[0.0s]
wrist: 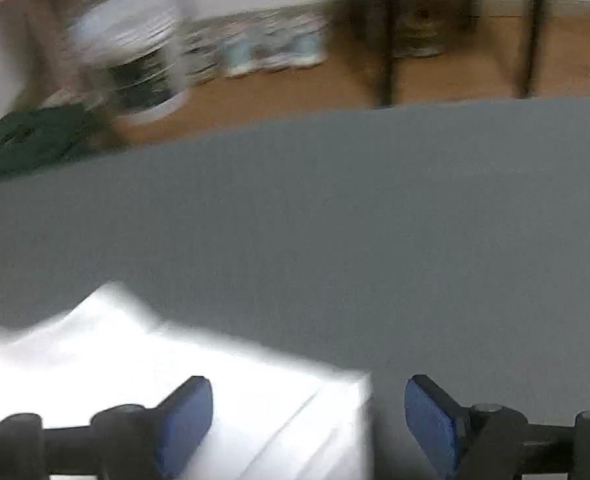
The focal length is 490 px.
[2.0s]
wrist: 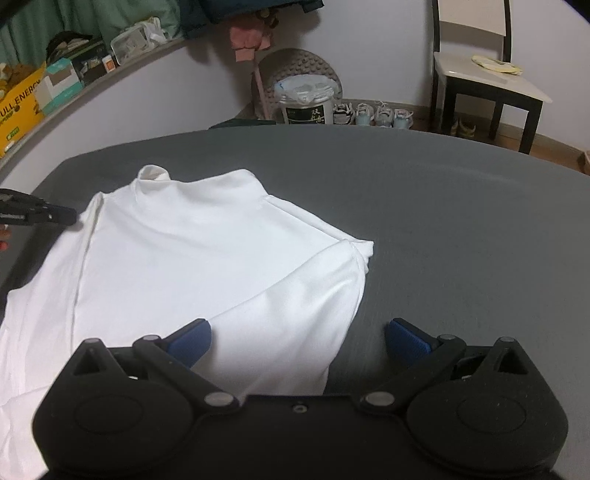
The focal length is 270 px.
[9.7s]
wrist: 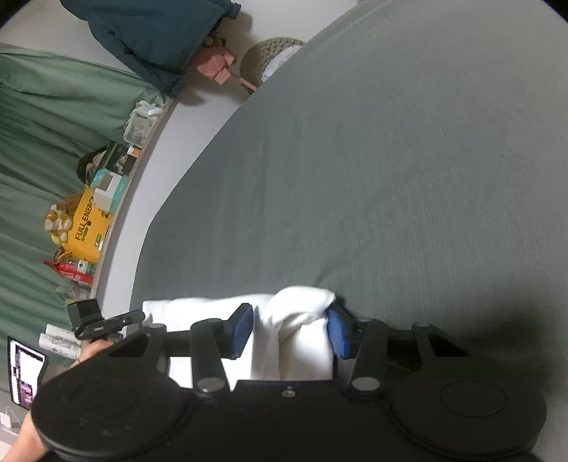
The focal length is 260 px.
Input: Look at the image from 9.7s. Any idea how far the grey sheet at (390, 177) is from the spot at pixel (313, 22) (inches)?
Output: Roughly 57.6 inches.
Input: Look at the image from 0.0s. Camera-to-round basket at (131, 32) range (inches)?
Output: The depth is 36.7 inches.
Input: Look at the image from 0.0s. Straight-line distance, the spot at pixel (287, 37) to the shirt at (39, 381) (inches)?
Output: It comes to 44.9 inches.
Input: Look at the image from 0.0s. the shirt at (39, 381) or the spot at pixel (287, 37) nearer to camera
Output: The shirt at (39, 381), by the look of it.
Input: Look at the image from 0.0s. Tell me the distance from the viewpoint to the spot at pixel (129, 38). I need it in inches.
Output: Looks like 36.7 inches.
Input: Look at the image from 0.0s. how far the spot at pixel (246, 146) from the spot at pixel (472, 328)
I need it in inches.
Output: 7.2 inches or so.
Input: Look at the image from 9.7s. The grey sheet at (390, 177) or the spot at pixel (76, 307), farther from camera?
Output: Farther: the spot at pixel (76, 307)
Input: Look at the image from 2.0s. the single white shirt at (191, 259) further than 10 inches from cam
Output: no
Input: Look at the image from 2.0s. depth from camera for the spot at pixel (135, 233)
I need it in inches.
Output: Close to 9.1 inches.
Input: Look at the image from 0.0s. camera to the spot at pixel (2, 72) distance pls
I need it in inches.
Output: 46.3 inches.
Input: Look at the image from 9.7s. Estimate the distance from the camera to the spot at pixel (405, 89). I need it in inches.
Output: 6.4 inches from the camera.
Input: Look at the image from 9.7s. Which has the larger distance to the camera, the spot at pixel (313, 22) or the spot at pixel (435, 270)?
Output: I'd go with the spot at pixel (313, 22).
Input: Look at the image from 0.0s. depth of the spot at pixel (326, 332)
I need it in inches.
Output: Depth: 9.0 inches.
